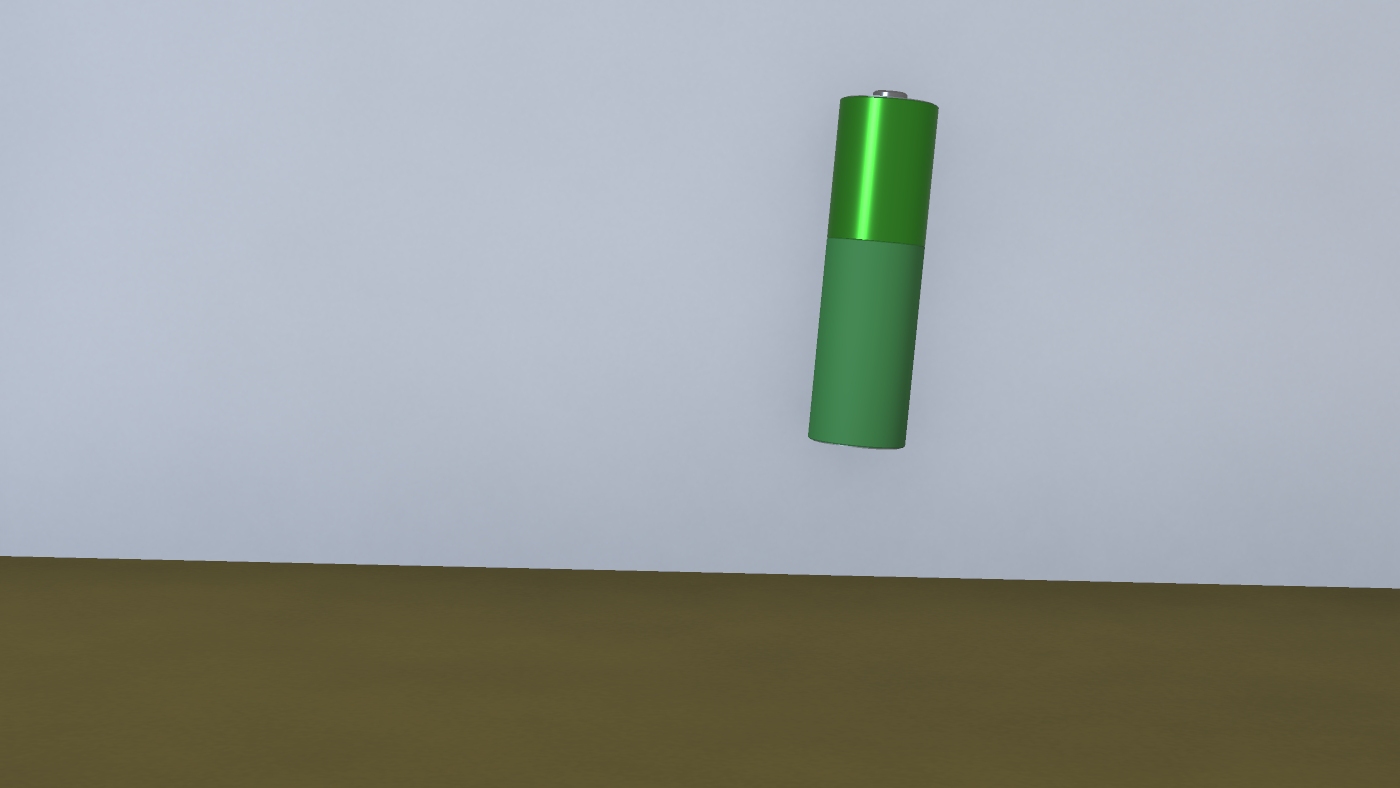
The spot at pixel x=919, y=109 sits 10 inches from the camera.
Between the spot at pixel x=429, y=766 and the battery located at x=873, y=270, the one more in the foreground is the spot at pixel x=429, y=766.
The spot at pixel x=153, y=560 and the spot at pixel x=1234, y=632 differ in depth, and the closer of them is the spot at pixel x=1234, y=632.
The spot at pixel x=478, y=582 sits 10 inches from the camera.
